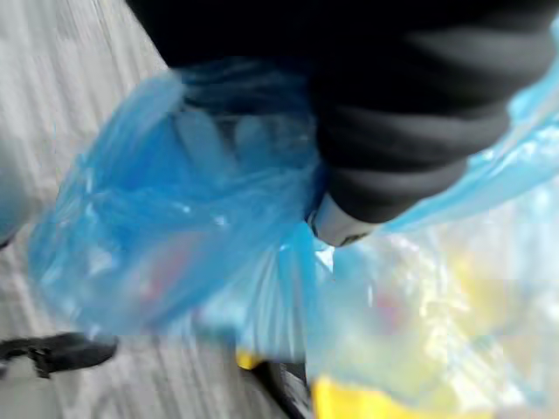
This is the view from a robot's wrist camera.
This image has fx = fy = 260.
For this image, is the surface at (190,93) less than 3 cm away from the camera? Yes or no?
No
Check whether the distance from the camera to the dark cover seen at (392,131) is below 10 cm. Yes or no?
Yes
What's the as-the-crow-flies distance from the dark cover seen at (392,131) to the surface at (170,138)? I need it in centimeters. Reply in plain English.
Taking depth into account, the dark cover seen at (392,131) and the surface at (170,138) are 7.0 cm apart.
